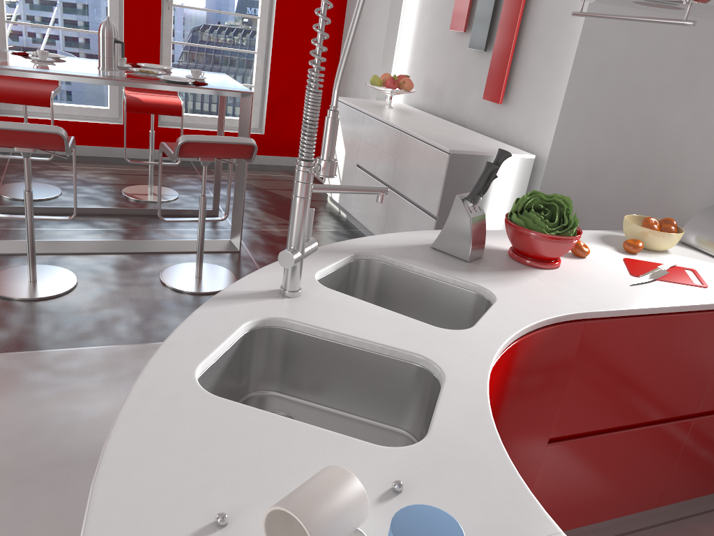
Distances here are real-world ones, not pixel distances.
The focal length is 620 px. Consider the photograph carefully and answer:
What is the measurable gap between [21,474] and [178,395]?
131 cm

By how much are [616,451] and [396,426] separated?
94 cm

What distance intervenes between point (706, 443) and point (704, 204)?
1030 mm

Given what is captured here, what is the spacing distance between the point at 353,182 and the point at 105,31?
6.45ft

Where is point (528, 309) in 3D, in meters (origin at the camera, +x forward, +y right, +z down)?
(1.53, 0.43, 0.10)

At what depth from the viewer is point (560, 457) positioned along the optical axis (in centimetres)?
178

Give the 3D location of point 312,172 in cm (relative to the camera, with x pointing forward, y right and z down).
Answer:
(126, -9, -19)

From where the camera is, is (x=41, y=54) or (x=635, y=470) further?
(x=41, y=54)

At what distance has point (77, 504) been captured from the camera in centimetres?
188

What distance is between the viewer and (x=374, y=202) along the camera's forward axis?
436 centimetres

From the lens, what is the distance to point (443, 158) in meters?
3.53

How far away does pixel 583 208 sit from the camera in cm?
319

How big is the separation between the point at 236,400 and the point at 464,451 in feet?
1.74

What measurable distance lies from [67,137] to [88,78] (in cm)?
65

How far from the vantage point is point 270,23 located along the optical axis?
19.1 ft

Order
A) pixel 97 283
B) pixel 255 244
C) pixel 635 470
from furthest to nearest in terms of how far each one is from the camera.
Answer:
pixel 255 244, pixel 97 283, pixel 635 470

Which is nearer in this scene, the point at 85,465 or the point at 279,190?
the point at 85,465

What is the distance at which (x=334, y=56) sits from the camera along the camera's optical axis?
6.05m

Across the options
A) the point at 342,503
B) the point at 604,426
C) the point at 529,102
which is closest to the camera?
the point at 342,503

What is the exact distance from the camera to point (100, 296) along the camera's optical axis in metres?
3.12

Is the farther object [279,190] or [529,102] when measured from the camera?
[279,190]

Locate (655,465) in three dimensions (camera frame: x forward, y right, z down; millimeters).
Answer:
(1996, 962, 636)

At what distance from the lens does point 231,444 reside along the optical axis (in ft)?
2.97
